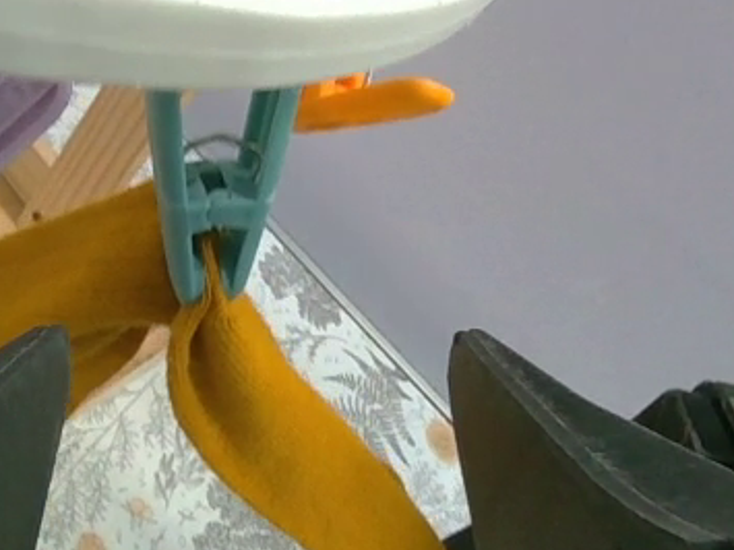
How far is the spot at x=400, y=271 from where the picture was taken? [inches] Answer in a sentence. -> The z-distance from the camera to the spot at x=400, y=271 is 33.6 inches.
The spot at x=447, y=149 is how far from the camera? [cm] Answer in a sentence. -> In this image, the depth of the spot at x=447, y=149 is roughly 77.8 centimetres.
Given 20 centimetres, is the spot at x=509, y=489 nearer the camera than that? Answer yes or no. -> yes
